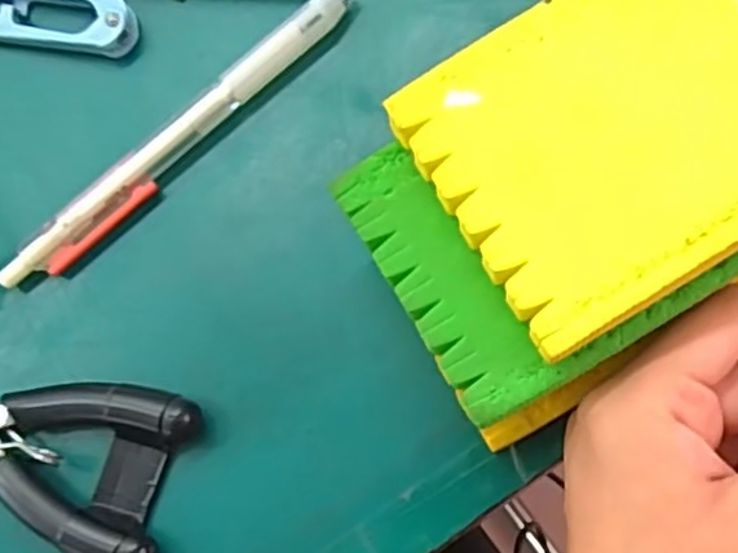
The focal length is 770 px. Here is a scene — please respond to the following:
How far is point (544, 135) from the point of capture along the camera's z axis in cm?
19.5

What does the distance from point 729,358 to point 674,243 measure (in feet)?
0.131

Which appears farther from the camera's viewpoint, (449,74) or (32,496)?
(32,496)

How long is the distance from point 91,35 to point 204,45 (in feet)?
0.113

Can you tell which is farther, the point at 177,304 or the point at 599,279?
the point at 177,304

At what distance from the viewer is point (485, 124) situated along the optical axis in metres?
0.198

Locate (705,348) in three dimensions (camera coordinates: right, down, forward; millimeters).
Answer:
(87, 19, 191)

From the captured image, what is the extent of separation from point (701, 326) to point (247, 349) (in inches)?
5.33

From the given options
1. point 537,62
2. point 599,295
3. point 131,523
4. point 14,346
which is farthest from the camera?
point 14,346

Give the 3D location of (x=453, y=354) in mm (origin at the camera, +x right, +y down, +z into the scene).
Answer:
(22, 20, 197)

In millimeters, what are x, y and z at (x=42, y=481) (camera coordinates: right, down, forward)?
(-98, 63, 242)

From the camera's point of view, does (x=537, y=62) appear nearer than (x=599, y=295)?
No

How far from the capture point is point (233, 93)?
0.259 m

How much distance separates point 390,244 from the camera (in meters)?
0.209

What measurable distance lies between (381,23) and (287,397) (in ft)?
0.406

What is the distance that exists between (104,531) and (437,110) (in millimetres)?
154

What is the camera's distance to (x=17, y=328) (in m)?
0.261

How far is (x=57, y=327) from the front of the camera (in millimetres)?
259

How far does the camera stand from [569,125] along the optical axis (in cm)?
19.4

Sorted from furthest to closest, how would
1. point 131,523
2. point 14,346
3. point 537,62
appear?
point 14,346 > point 131,523 > point 537,62

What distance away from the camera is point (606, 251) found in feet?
0.599

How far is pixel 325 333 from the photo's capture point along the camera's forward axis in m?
0.244

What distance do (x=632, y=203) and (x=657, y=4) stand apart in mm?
54
